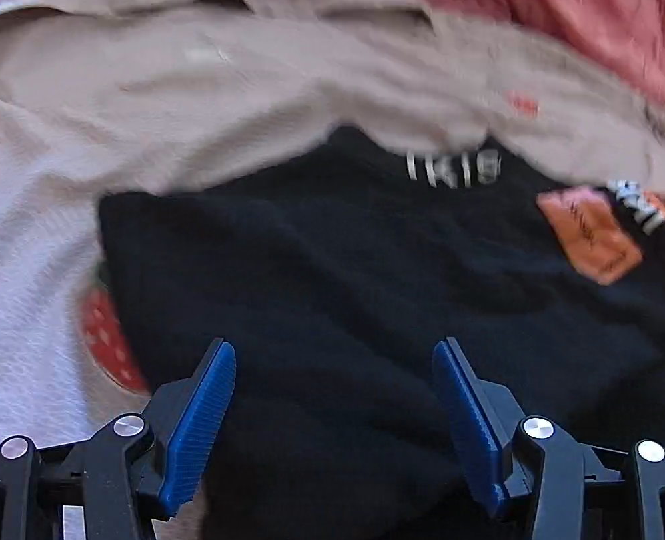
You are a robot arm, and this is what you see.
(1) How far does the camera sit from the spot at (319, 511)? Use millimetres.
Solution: 117 mm
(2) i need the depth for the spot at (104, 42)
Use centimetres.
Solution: 25.8 cm
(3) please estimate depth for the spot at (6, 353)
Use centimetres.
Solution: 12.8 cm
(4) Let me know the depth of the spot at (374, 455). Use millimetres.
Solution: 133 mm
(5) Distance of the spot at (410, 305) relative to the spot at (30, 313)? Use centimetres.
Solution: 16.8 cm
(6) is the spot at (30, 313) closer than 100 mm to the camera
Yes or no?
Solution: no
